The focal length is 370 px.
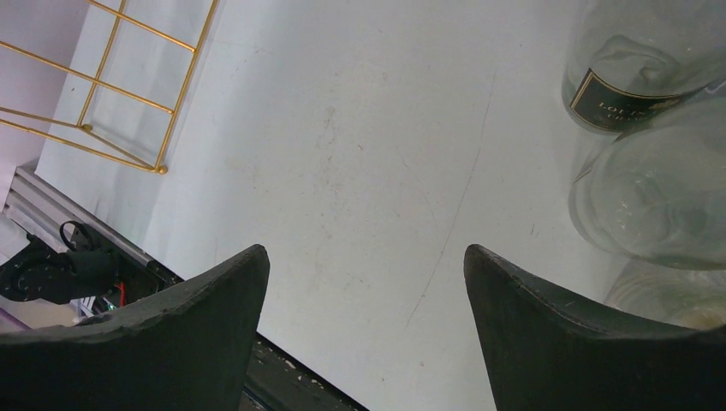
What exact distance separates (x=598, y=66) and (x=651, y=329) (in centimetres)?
20.0

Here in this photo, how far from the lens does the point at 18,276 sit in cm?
39.6

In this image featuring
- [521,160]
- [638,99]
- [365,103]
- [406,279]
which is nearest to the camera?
[638,99]

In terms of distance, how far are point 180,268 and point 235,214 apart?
113 millimetres

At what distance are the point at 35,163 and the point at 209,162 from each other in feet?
1.383

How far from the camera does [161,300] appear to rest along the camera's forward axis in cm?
8.9

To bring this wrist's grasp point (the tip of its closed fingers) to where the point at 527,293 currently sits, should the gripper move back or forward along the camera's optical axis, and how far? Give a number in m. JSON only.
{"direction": "back", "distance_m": 0.059}

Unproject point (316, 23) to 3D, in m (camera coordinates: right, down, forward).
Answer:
(-0.058, -0.212, 0.425)

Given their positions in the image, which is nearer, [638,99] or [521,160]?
[638,99]

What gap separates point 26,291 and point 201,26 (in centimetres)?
38.3

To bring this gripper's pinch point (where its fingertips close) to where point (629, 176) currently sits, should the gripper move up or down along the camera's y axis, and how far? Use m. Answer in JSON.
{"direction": "up", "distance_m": 0.033}

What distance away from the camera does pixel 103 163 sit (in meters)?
0.552

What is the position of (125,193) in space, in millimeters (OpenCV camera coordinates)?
(-349, -19, 530)

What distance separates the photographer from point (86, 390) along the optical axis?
0.058 metres

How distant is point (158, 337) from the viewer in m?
0.074

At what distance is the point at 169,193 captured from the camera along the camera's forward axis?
0.497m

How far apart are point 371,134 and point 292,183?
0.356 ft

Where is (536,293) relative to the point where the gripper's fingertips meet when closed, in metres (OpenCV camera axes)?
(0.042, 0.003, -0.060)

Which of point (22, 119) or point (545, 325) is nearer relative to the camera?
point (545, 325)

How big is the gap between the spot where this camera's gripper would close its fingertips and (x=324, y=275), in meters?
0.261

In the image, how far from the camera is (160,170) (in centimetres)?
49.6

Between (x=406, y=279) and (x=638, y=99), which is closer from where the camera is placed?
(x=638, y=99)

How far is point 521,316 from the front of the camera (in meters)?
0.092

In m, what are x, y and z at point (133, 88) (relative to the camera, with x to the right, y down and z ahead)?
(-0.343, -0.173, 0.537)

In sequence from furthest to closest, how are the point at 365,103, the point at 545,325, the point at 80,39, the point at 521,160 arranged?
1. the point at 80,39
2. the point at 365,103
3. the point at 521,160
4. the point at 545,325

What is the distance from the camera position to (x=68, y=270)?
44.5 cm

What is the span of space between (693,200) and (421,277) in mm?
235
